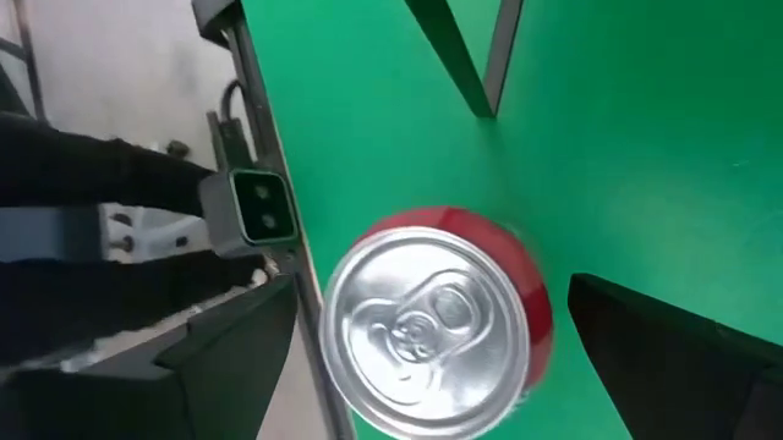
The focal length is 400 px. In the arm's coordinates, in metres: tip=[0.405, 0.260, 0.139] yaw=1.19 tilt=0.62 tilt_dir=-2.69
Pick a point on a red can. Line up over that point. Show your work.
Red can: pixel (427, 324)
Spot straight below the gripper: (431, 288)
Error right in the image ≈ 0.004 m
Error up in the image ≈ -0.007 m
Image right, in the arm's axes = (cos(yaw), sin(yaw)) = (cos(1.19), sin(1.19)) = (0.372, 0.928)
Image up, in the arm's axes = (-sin(yaw), cos(yaw)) = (-0.928, 0.372)
Move = error right × image right + error up × image up = 0.004 × (0.372, 0.928) + (-0.007) × (-0.928, 0.372) = (0.008, 0.001) m
Target = tip + move = (0.405, 0.260) + (0.008, 0.001) = (0.413, 0.261) m
Distance to move = √(0.008² + 0.001²) = 0.008 m
Already lined up (within 0.02 m)? 0.008 < 0.02, so yes
